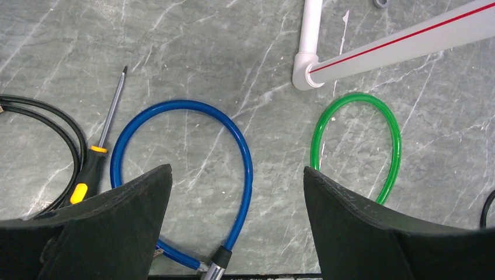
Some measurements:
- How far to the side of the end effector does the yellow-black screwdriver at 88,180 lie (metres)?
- Left by 0.168 m.
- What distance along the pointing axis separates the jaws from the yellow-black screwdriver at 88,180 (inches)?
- 2.3 in.
